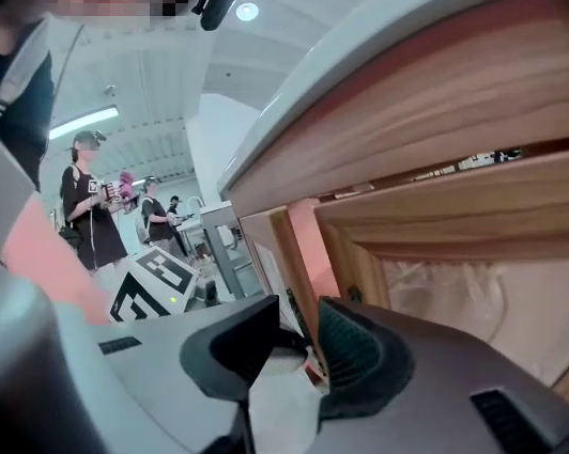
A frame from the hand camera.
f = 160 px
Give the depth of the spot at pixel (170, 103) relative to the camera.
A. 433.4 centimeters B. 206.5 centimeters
B.

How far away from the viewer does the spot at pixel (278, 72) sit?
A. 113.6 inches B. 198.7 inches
B.

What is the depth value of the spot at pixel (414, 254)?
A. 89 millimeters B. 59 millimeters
A.

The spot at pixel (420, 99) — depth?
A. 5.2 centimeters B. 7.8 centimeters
A.

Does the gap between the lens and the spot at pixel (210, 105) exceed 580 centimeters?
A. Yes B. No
B.

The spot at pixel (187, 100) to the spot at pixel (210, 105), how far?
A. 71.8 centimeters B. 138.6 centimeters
B.

